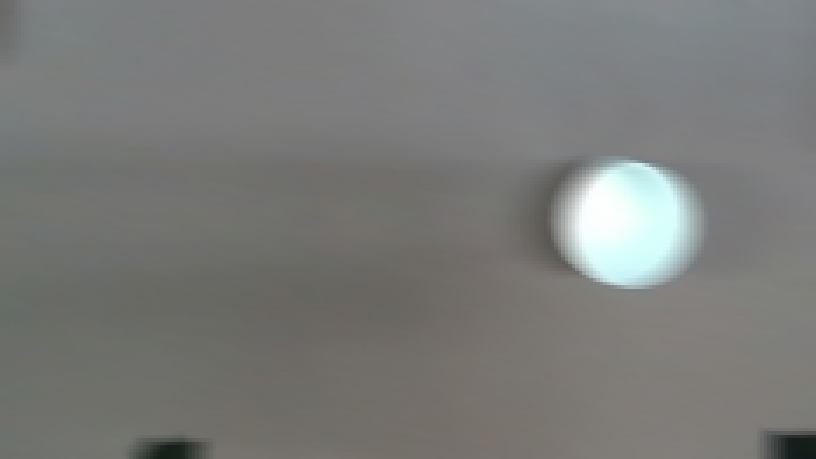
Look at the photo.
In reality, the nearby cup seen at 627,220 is 3.1in wide.
